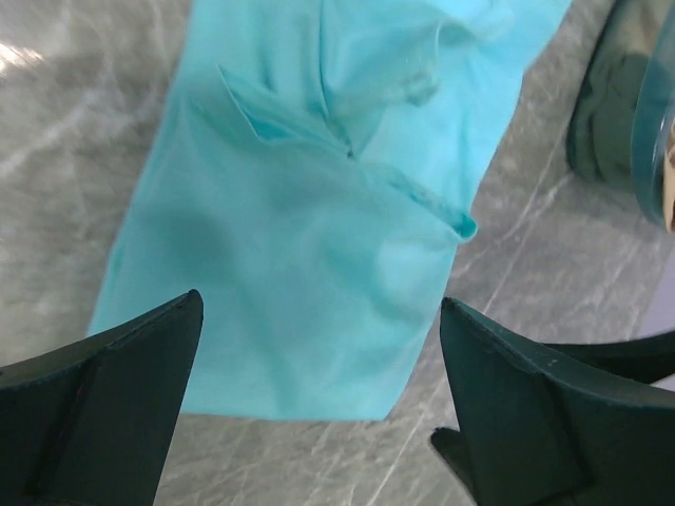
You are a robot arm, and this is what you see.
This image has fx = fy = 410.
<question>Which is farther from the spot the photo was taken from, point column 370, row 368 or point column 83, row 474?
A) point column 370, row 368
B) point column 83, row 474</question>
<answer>A)</answer>
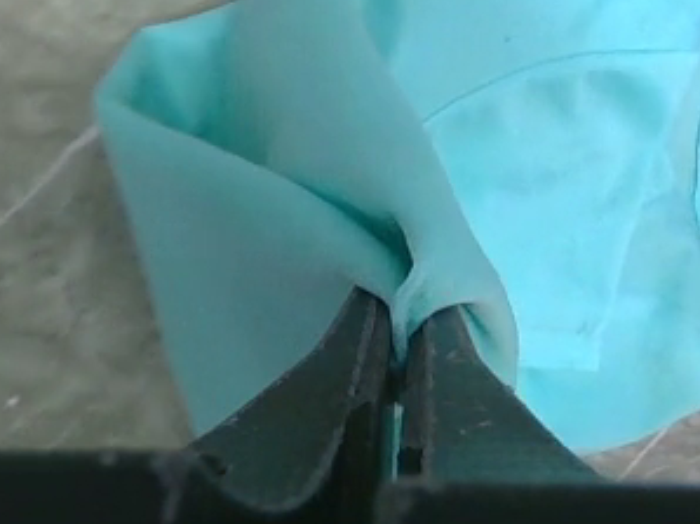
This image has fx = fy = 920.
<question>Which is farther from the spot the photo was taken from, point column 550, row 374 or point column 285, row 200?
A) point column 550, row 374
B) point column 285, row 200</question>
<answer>A)</answer>
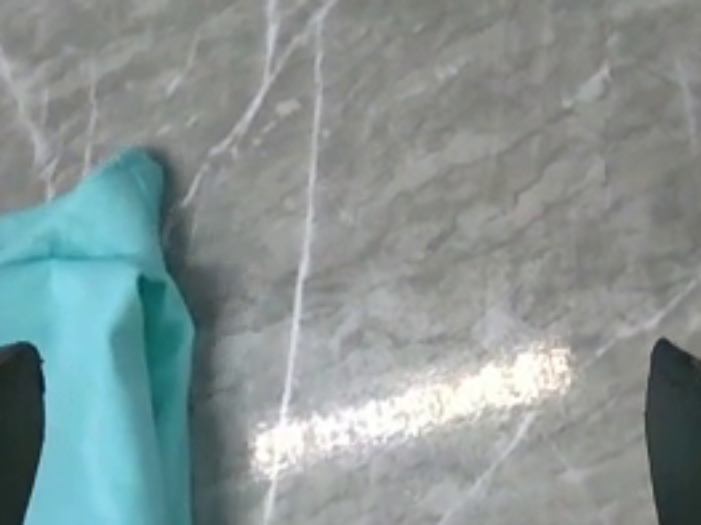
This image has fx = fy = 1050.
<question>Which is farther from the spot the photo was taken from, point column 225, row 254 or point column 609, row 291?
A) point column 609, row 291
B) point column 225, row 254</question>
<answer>B)</answer>
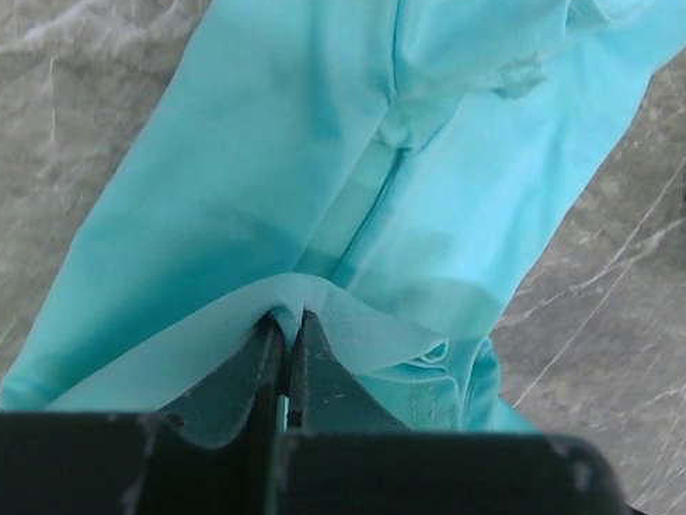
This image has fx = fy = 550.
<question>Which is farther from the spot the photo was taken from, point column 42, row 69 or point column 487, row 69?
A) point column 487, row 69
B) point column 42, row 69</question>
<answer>A)</answer>
